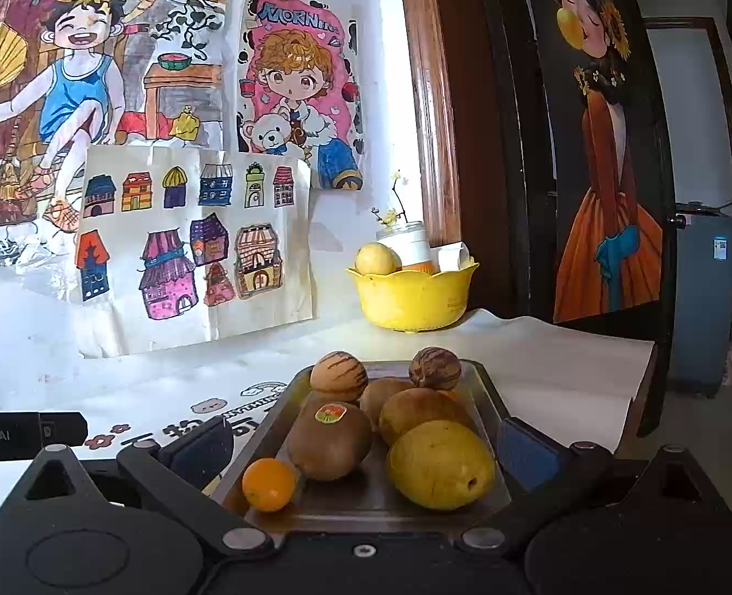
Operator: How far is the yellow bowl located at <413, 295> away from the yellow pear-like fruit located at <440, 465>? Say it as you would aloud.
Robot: Thirty-nine centimetres.
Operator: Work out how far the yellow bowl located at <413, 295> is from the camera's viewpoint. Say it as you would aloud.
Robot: Fifty-eight centimetres.
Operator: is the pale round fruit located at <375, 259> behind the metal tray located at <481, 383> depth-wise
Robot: Yes.
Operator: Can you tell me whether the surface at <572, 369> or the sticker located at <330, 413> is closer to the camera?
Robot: The sticker located at <330, 413>.
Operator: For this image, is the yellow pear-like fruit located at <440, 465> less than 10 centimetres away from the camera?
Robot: No.
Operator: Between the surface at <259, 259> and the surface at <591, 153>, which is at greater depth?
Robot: The surface at <591, 153>.
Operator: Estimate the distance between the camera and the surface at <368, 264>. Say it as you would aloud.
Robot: Fifty-eight centimetres.
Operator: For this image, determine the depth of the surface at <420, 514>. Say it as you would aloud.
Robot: Twenty-two centimetres.
